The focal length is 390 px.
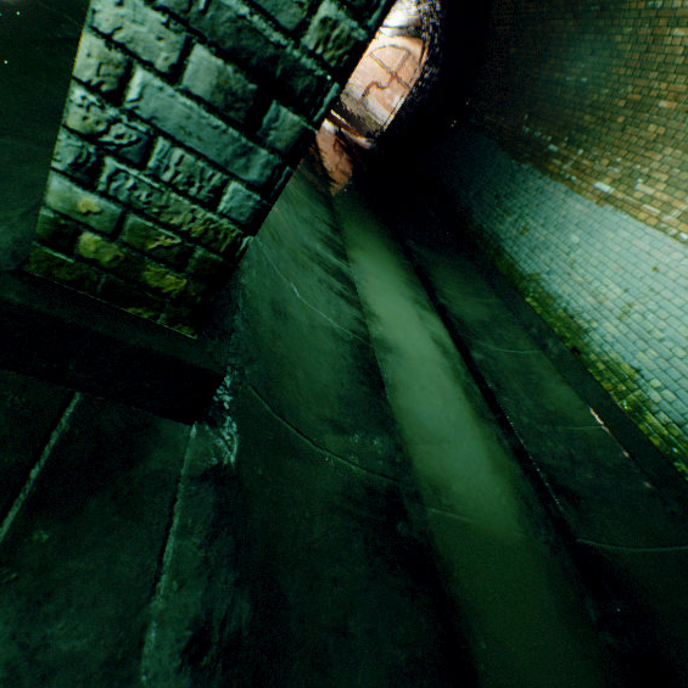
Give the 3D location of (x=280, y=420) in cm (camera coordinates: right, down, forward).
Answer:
(-27, 33, 167)

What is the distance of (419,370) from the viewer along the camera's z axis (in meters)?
3.65

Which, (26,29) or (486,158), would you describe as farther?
(486,158)

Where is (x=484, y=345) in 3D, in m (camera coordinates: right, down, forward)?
(1.78, 0.01, 5.00)

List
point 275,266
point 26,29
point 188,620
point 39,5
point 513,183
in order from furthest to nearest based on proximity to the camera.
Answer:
point 513,183 > point 39,5 > point 26,29 > point 275,266 > point 188,620

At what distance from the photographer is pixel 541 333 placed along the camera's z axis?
18.0 feet

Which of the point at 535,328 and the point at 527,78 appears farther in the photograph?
the point at 527,78

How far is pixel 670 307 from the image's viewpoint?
4.37 m

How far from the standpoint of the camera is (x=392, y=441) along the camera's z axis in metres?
2.37

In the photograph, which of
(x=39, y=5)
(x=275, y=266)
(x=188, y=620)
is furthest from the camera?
(x=39, y=5)

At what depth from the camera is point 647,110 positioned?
5.33 meters

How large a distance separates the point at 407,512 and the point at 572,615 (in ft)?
4.73

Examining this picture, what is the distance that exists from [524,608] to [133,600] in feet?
7.40

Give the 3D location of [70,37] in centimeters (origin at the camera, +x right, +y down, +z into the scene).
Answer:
(-312, -349, 435)

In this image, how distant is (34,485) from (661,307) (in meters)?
5.62

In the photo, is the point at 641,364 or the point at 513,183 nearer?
the point at 641,364

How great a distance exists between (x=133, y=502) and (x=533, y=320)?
5.79 metres

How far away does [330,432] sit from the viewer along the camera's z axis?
78.7 inches

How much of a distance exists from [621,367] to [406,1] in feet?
56.8

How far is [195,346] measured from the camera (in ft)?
3.53

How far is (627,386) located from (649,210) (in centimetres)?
234

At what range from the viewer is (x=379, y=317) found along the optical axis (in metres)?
3.99

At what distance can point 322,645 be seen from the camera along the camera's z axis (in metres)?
1.21
